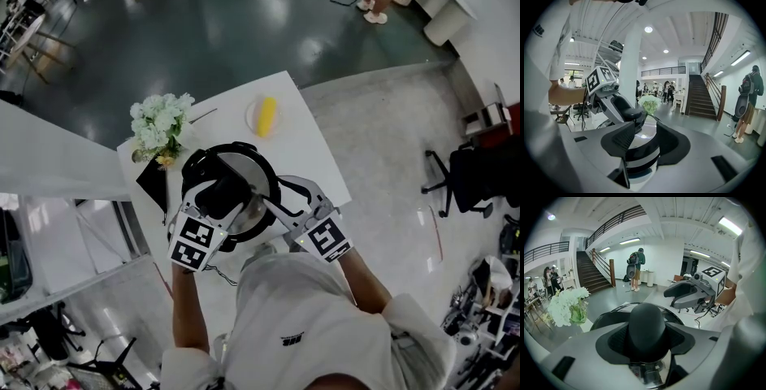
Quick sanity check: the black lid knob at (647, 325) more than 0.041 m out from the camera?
yes
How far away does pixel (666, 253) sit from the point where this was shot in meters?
approx. 2.31 m
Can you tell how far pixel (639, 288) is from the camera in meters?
approx. 2.43 m
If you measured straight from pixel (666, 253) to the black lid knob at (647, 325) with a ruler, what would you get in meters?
approx. 3.16 m
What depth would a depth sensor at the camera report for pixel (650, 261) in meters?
approx. 2.72 m
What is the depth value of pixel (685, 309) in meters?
approx. 1.76 m
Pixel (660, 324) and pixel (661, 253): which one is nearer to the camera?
pixel (660, 324)
